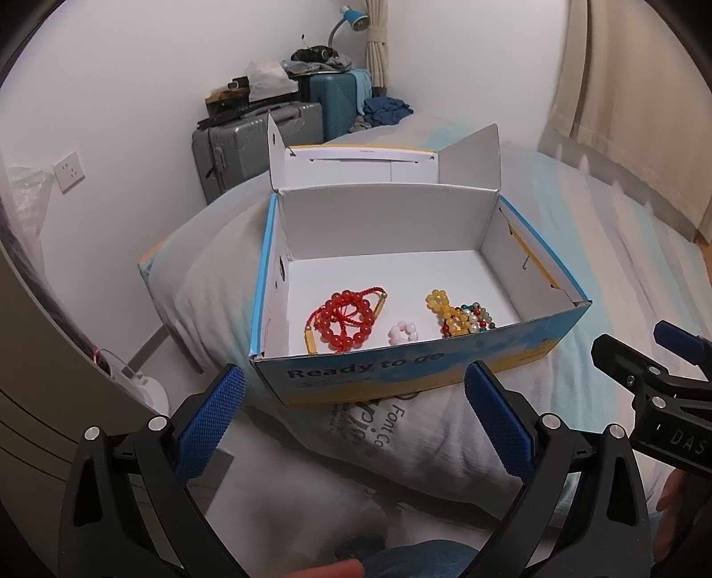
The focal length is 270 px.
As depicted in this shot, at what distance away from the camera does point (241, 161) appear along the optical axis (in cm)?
68.4

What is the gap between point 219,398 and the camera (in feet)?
0.28

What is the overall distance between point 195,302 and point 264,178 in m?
0.39

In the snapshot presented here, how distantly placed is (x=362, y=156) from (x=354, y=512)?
0.90 m

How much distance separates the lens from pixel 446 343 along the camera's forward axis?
0.657 feet

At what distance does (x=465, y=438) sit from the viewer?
0.26 meters

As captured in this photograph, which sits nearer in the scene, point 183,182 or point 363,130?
point 183,182

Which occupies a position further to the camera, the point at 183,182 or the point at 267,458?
the point at 183,182

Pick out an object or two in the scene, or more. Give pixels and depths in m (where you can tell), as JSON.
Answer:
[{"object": "red bead bracelet", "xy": [349, 320]}, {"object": "small pale pink bead ring", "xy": [402, 334]}, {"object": "open cardboard box", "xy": [400, 378], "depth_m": 0.241}, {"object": "teal suitcase", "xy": [336, 104], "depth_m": 0.908}, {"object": "grey suitcase", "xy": [258, 142], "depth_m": 0.700}, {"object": "yellow bead string", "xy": [445, 306]}]

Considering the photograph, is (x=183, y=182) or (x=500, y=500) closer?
(x=500, y=500)

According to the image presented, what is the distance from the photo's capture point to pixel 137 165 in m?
0.58

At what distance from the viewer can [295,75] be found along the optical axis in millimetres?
786

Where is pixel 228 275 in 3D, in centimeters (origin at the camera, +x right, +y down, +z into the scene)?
(-19.2, -2.6, 38.8)

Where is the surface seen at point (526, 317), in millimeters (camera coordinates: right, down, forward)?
(247, 37, 337)

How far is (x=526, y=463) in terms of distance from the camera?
0.06m

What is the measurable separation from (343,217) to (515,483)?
1.377 ft

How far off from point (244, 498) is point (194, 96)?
1.28 m

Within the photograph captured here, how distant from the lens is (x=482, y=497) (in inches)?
10.47
